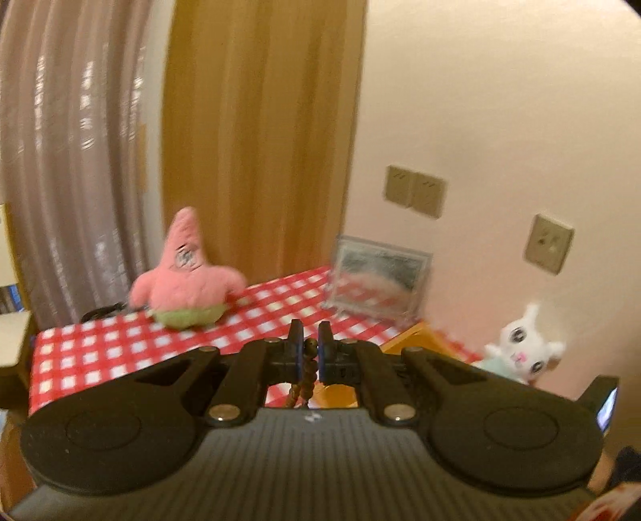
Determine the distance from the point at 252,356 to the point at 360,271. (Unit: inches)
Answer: Looks like 23.4 inches.
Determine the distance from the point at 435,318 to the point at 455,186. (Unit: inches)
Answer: Looks like 12.5 inches.
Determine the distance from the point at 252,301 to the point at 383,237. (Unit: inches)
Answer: Looks like 14.8 inches.
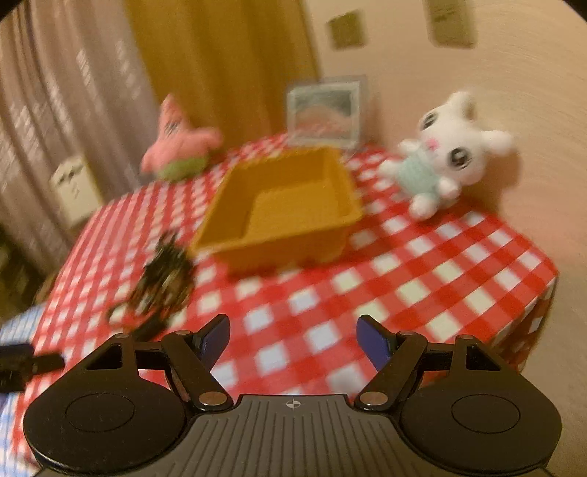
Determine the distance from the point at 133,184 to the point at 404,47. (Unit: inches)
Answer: Looks like 67.1 inches.
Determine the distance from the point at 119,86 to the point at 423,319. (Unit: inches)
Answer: Looks like 72.5 inches.
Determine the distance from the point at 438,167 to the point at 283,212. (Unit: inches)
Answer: Looks like 10.3 inches.
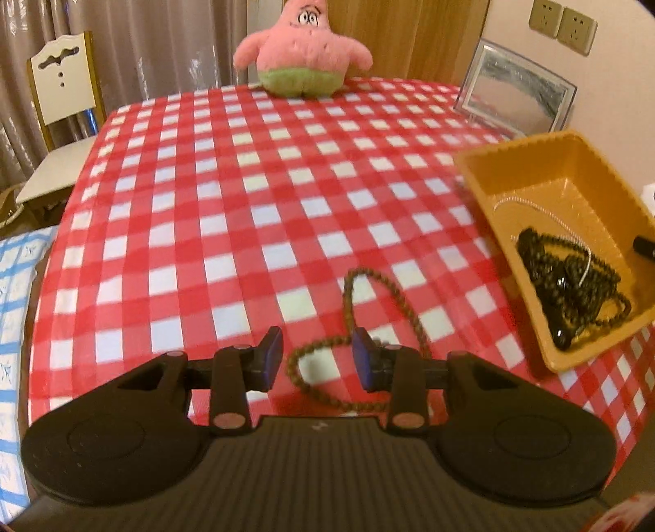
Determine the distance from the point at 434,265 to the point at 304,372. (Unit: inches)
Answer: Looks like 6.4 inches.
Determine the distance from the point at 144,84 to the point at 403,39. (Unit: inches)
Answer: Looks like 47.0 inches.
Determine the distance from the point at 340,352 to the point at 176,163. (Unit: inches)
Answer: Looks like 12.2 inches.
